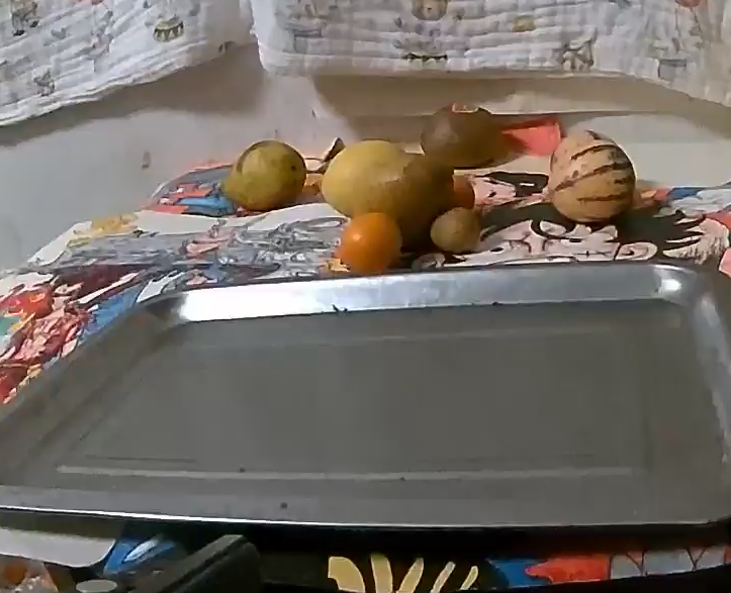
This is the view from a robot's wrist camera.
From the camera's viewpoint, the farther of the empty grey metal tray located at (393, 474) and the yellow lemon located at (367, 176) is the yellow lemon.
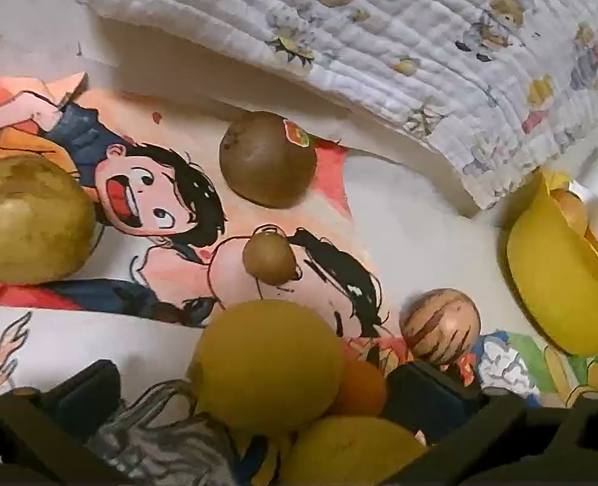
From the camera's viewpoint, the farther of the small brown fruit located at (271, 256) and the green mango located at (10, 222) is the small brown fruit.
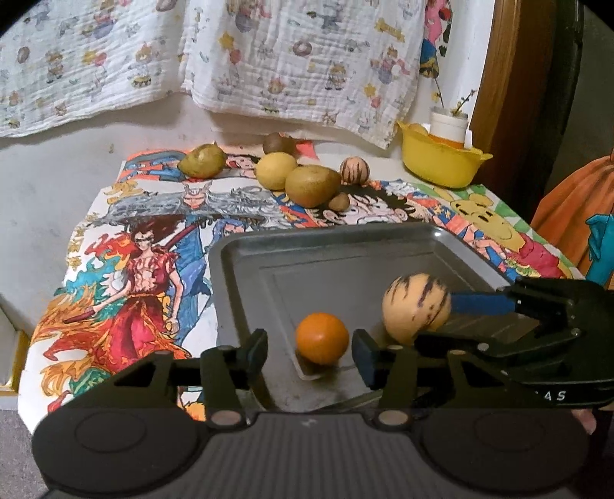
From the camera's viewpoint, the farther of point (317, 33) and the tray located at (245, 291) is point (317, 33).
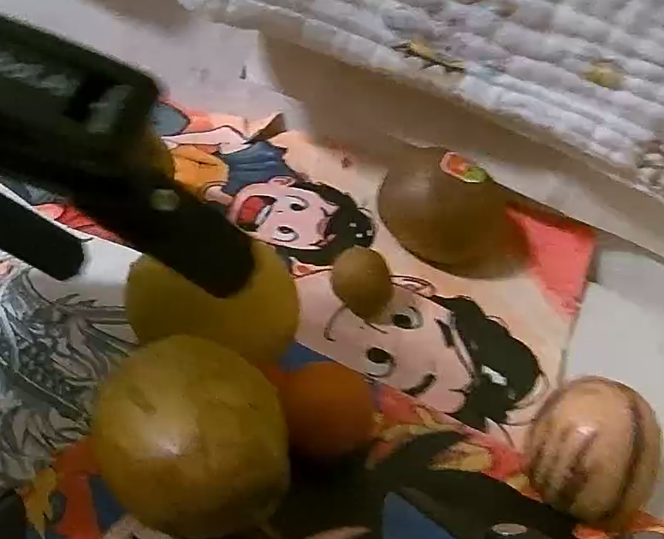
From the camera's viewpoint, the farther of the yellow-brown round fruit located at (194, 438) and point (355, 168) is point (355, 168).
